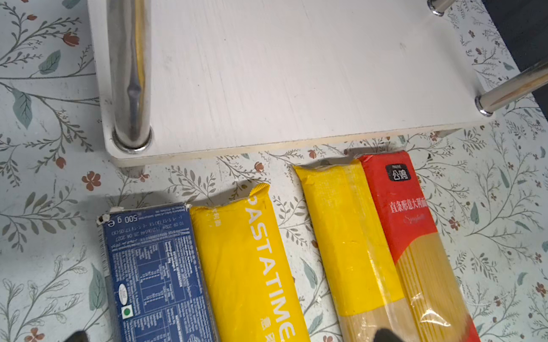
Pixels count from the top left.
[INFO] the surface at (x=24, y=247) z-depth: 0.204 m
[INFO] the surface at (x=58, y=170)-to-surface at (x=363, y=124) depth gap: 0.097 m
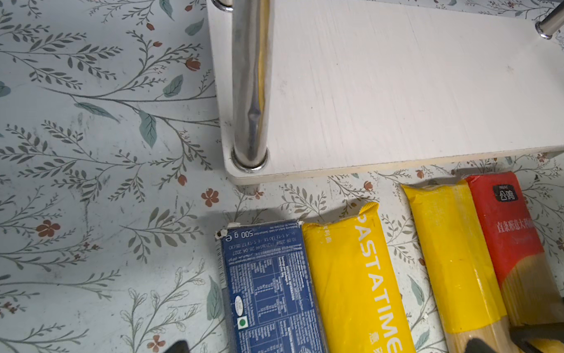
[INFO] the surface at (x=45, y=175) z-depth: 0.280 m
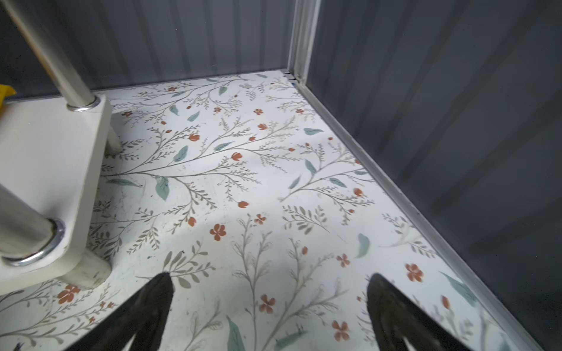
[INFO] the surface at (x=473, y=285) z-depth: 0.204 m
